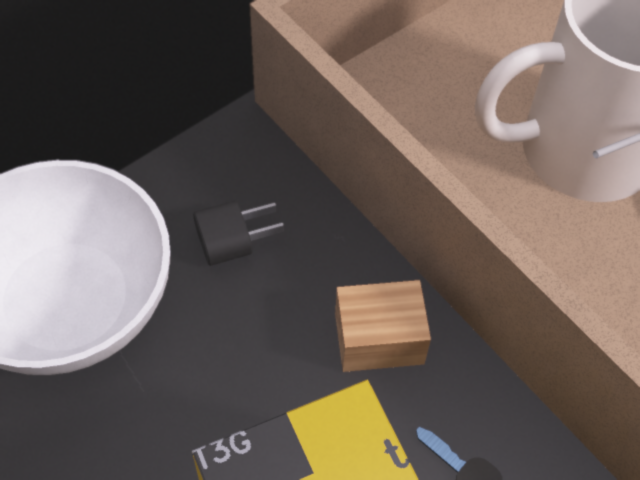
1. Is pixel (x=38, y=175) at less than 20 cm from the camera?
nope
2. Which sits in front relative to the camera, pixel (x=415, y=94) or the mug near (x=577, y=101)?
the mug near (x=577, y=101)
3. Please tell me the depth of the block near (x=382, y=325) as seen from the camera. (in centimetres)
~46.2 cm
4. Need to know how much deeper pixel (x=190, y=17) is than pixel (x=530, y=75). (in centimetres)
~29.4 cm
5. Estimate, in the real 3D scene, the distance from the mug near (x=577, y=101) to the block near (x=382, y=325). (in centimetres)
~14.1 cm
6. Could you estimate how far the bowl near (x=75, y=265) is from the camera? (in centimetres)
~50.1 cm
